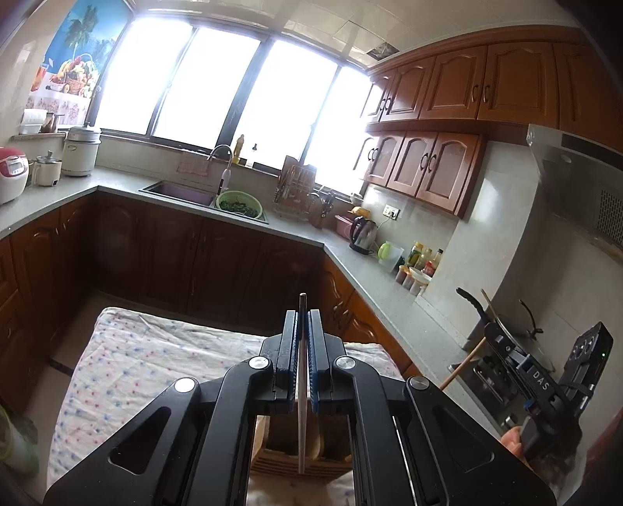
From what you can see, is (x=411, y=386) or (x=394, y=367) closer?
(x=411, y=386)

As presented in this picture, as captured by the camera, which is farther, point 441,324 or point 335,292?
point 335,292

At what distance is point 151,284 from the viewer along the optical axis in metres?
1.285

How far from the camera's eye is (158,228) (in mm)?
1163

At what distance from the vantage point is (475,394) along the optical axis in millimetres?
475

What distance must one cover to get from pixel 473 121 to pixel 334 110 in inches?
54.71

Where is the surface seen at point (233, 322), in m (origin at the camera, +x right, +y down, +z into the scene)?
(-0.441, 0.450, 1.527)

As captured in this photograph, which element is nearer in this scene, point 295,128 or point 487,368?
point 487,368

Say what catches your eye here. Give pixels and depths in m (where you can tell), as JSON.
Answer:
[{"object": "sink", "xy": [179, 193]}, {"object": "L-shaped counter", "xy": [389, 288], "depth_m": 1.110}, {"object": "kettle", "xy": [364, 234], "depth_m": 1.553}, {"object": "cloth-covered table", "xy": [156, 350], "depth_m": 0.398}, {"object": "dish rack", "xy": [296, 191], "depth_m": 1.669}, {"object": "wooden utensil holder", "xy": [280, 462], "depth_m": 0.218}]

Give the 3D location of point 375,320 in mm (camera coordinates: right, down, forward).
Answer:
(294, 250, 878)

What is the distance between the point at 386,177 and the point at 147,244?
4.987 feet

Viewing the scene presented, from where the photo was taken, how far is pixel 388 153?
146.1 cm

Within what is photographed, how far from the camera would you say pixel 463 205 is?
2.885 ft

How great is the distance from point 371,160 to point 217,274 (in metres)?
1.335

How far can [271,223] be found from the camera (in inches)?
55.70

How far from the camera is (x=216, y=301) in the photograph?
1433 millimetres

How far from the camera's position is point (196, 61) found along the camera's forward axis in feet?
4.488

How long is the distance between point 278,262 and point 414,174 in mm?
950
